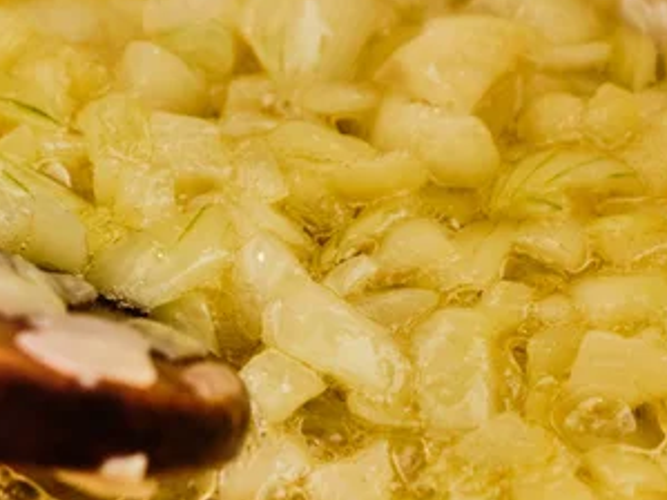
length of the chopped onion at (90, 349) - 12 mm
